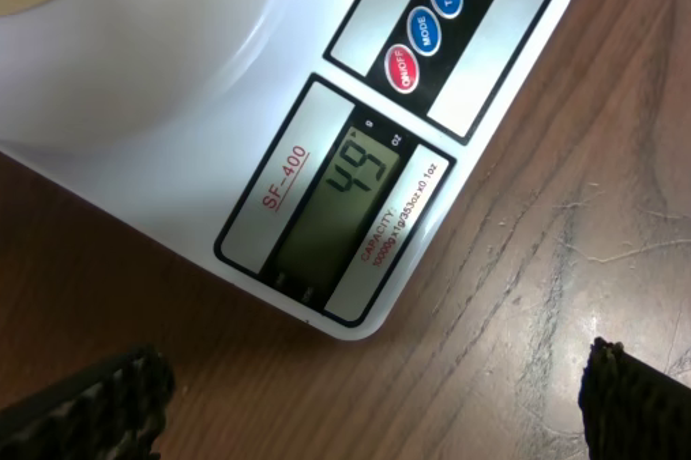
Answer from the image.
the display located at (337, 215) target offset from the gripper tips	Left 1 cm, up 1 cm, forward 6 cm
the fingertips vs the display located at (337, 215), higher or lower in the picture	Lower
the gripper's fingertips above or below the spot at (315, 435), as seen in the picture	Above
